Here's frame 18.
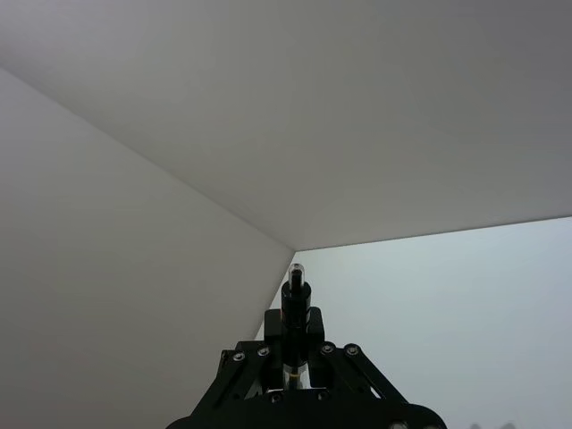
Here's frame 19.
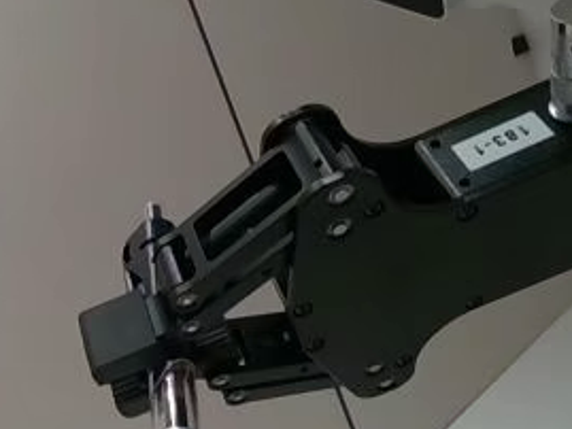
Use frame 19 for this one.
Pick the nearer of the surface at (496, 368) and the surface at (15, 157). The surface at (15, 157) is the nearer one.
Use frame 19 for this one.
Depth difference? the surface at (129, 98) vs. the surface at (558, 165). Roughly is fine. The surface at (129, 98) sits 31cm further back.
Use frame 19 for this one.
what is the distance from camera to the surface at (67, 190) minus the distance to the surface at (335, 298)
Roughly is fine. The surface at (67, 190) sits 29cm further back.
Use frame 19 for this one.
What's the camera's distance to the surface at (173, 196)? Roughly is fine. I'd estimate 54cm.
